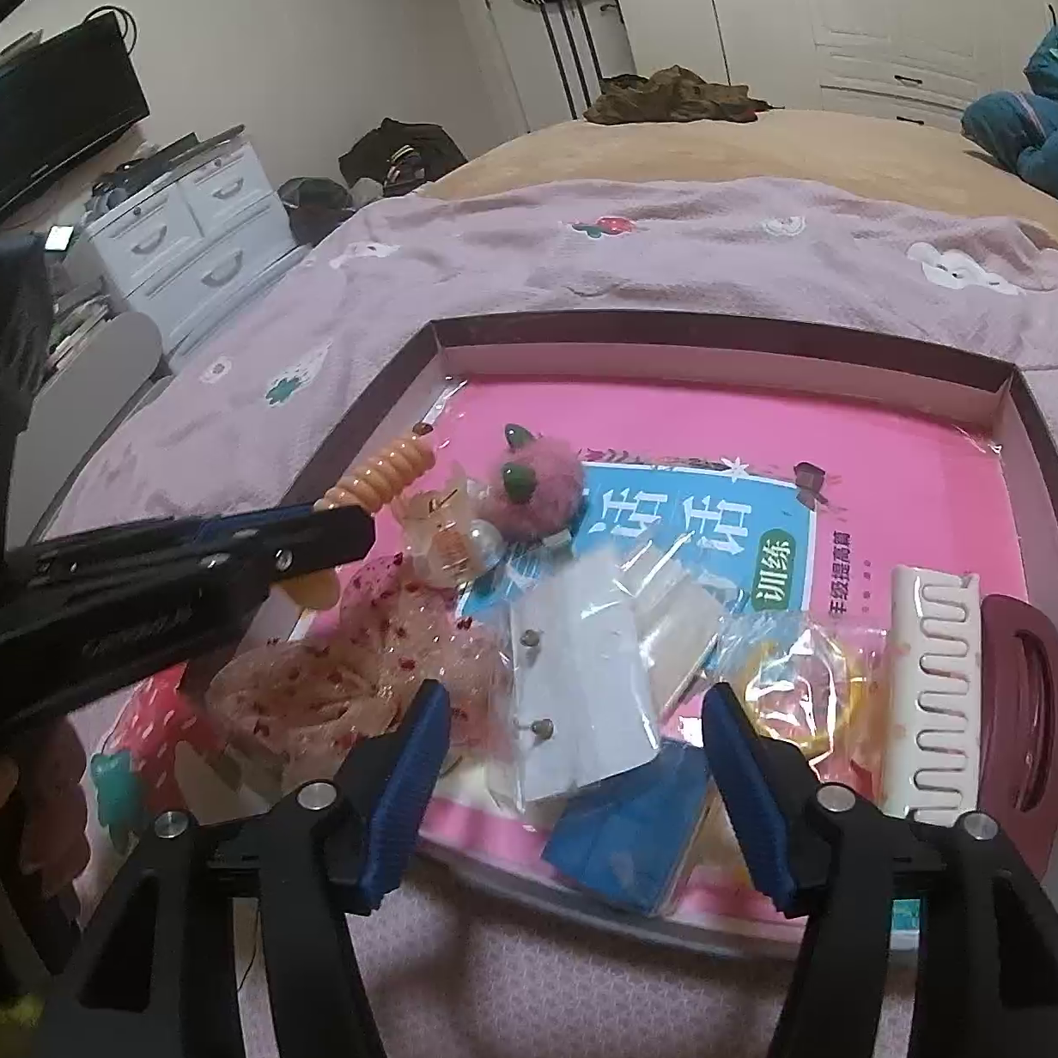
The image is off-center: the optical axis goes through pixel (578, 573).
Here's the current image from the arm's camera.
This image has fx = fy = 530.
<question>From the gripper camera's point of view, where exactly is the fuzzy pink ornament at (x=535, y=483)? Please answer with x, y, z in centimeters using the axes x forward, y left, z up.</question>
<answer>18.1, 1.4, 2.7</answer>
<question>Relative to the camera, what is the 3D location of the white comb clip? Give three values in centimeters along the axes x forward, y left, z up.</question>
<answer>9.6, -8.4, -4.9</answer>
